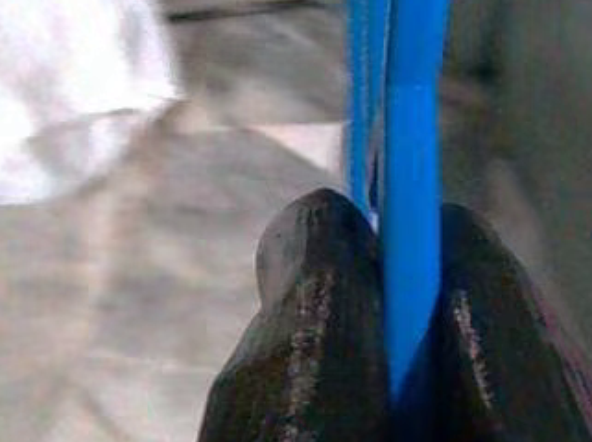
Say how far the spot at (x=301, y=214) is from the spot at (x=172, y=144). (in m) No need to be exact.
1.00 m
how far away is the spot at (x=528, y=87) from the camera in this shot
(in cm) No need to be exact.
83 cm
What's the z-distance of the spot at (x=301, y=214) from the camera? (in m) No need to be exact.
0.08 m
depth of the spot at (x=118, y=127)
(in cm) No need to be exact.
90 cm
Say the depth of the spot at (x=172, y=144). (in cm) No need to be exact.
106 cm
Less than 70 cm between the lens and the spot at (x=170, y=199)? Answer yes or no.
no
